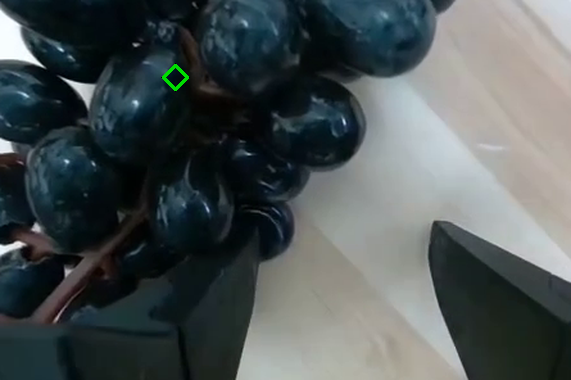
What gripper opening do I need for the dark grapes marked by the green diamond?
Approximately 1.6 centimeters
